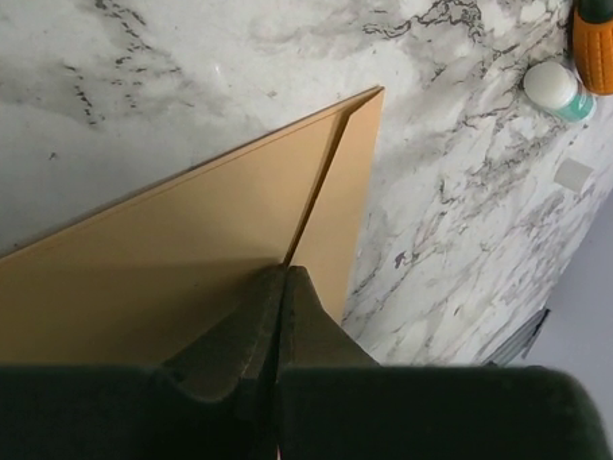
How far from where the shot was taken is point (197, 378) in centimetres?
7.4

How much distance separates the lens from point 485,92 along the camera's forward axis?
0.201m

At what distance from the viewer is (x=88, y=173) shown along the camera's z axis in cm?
9.0

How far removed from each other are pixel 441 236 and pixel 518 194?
0.336 feet

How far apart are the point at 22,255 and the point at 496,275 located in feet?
1.201

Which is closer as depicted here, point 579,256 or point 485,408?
point 485,408

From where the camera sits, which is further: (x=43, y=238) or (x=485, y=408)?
(x=43, y=238)

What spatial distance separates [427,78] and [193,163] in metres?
0.088

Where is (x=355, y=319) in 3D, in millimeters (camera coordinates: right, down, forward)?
(20, 37, 222)

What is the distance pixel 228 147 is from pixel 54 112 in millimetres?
39

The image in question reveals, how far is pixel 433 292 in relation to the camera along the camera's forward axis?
0.289 m

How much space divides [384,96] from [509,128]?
125 millimetres

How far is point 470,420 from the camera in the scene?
0.032 m

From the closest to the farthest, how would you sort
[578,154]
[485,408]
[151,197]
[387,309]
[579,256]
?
[485,408] < [151,197] < [387,309] < [578,154] < [579,256]

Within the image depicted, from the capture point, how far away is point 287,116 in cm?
12.1

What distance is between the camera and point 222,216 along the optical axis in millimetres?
121

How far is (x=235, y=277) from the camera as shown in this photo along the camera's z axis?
0.450 ft

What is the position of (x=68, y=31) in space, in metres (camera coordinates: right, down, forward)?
(-0.035, -0.029, 0.075)

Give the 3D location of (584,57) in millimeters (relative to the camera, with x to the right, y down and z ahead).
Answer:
(129, -80, 239)

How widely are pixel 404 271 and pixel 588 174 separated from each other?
0.684 feet

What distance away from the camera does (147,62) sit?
3.43 inches

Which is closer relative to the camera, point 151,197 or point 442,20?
point 151,197

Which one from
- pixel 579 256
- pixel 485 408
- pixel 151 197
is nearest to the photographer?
pixel 485 408
